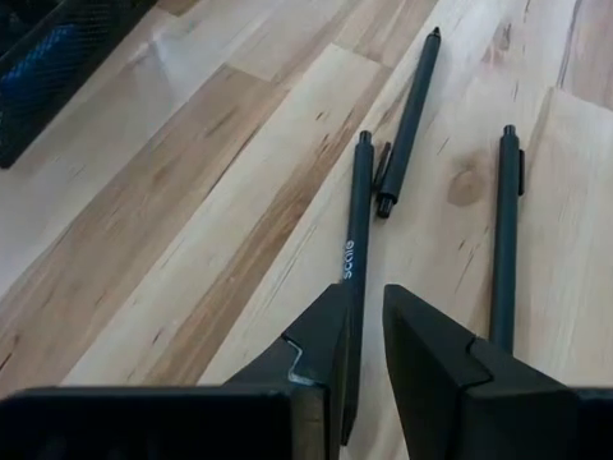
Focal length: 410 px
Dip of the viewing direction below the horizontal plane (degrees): 62°
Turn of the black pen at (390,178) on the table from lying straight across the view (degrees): 70°
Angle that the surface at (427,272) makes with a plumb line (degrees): 90°
